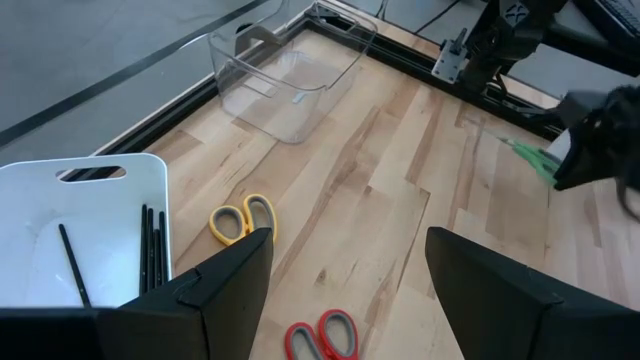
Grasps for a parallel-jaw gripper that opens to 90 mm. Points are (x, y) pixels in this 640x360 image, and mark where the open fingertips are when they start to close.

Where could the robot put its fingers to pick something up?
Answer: [[236, 192], [254, 242]]

